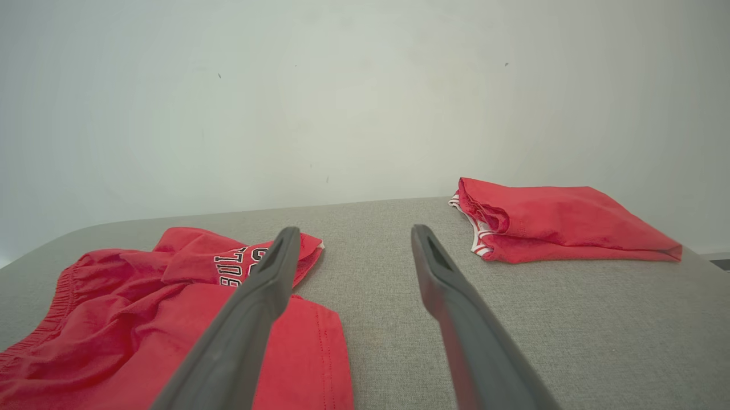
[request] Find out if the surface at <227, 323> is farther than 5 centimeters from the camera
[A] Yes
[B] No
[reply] A
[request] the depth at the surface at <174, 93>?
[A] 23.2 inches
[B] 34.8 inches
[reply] A
